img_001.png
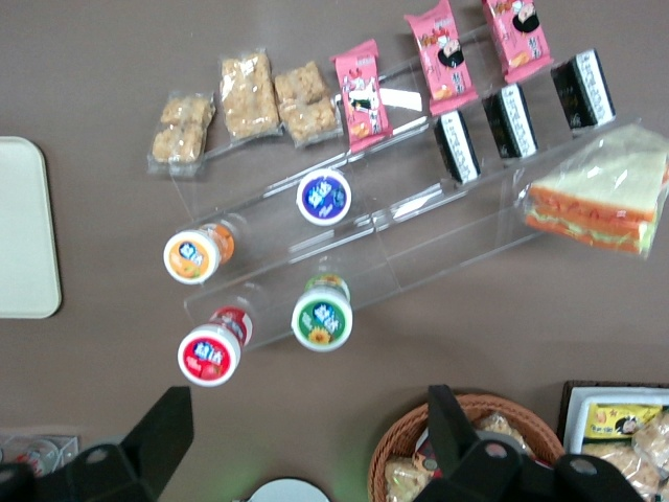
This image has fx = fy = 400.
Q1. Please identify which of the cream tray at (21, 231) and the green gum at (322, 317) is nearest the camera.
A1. the green gum

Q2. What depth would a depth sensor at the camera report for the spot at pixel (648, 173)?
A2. about 13.4 inches

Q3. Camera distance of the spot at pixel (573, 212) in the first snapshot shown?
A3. about 14.5 inches

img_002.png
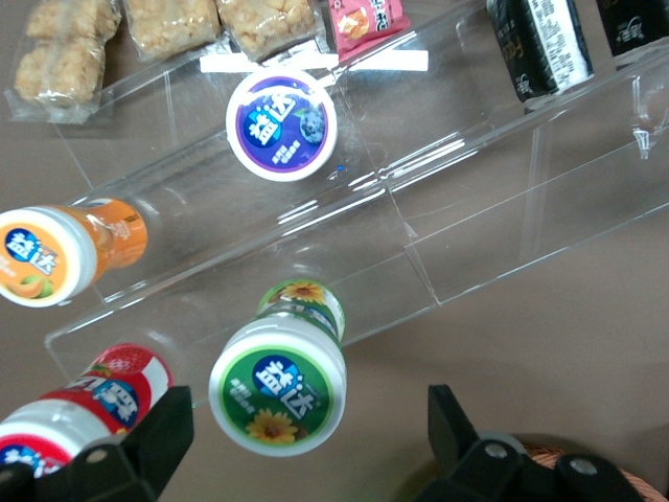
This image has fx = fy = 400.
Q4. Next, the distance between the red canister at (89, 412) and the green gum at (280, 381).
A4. about 3.8 inches

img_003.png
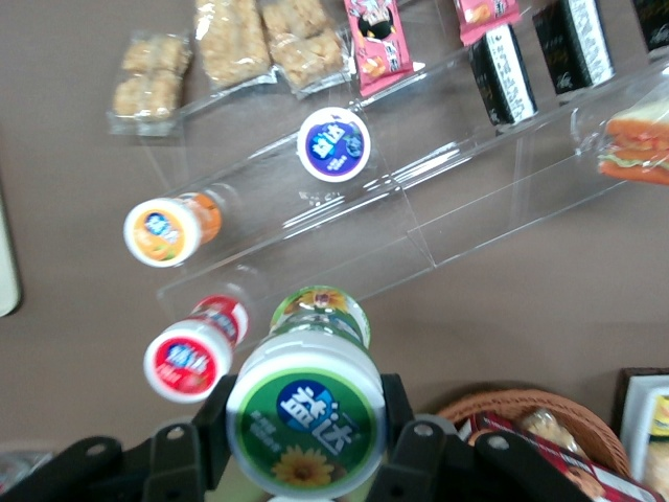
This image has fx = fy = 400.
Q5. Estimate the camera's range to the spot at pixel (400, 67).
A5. about 15.5 inches

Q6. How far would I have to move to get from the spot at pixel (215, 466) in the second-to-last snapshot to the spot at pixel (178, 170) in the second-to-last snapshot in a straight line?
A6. about 12.5 inches

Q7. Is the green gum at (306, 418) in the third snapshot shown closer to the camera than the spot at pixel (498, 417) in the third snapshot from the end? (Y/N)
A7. Y

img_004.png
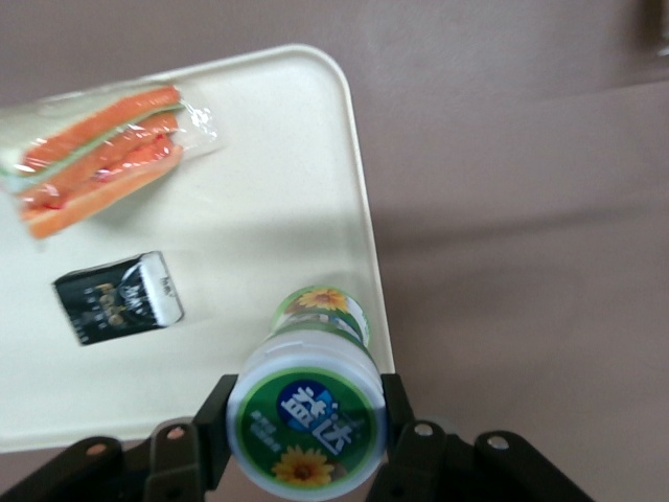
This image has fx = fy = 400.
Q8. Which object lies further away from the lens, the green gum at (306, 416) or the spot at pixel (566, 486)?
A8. the green gum at (306, 416)

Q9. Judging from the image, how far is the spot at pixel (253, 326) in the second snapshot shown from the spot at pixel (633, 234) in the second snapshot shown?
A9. about 14.8 inches

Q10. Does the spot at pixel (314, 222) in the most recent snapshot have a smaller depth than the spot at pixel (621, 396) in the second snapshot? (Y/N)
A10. Y

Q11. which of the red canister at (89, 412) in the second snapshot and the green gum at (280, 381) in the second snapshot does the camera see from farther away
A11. the red canister

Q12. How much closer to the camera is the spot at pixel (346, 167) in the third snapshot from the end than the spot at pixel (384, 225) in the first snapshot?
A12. 8.3 inches

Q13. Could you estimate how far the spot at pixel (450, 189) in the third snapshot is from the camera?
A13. about 18.8 inches

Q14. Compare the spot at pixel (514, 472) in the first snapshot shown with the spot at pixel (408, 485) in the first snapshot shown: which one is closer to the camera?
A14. the spot at pixel (514, 472) in the first snapshot shown

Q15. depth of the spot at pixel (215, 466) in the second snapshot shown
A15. about 17.2 inches

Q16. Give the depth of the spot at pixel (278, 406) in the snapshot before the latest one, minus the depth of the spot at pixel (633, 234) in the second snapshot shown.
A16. -9.5 inches

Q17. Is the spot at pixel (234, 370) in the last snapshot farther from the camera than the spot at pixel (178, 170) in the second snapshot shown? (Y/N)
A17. N

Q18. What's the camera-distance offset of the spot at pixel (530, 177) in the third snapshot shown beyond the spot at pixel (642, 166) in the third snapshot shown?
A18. about 7.1 inches

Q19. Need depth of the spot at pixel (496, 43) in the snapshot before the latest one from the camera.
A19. about 12.2 inches

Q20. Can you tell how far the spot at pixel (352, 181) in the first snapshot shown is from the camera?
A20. about 22.4 inches

